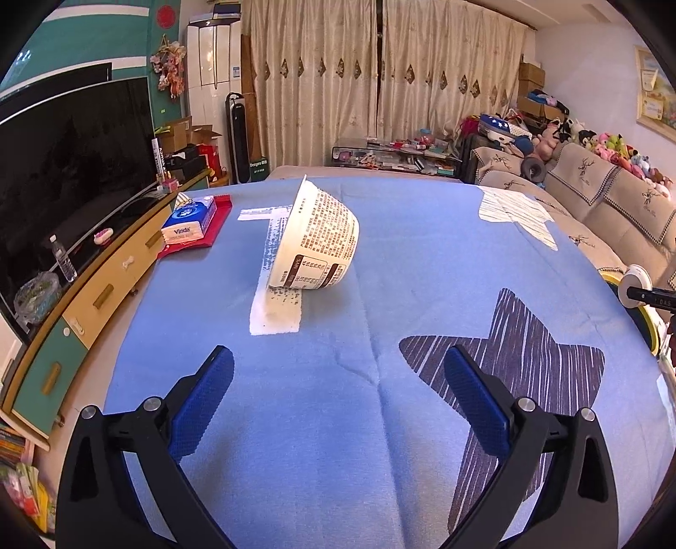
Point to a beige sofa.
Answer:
(613,190)

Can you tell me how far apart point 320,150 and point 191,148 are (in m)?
1.346

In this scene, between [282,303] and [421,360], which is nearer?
[421,360]

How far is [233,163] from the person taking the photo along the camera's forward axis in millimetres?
2051

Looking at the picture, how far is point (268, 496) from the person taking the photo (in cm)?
9.5

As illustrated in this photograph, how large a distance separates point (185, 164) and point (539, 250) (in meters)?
1.976

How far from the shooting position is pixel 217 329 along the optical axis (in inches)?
7.06

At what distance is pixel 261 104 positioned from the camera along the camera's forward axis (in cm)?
215.3

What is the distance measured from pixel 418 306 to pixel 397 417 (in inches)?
3.77

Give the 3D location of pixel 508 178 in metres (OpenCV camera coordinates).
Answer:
(1.238, -0.719, 1.461)

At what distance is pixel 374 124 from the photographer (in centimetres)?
237.7

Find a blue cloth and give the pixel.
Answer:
(338, 422)

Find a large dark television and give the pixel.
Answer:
(64, 169)

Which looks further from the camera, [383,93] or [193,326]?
[383,93]

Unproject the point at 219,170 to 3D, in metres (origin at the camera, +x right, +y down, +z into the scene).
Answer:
(-1.009, -0.933, 1.959)

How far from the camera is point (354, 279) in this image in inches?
8.90

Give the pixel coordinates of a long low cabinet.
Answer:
[97,287]

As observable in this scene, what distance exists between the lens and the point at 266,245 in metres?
0.265

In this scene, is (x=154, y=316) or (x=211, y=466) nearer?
(x=211, y=466)

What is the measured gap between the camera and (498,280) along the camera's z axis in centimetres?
23.0

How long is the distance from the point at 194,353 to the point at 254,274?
9.2 centimetres
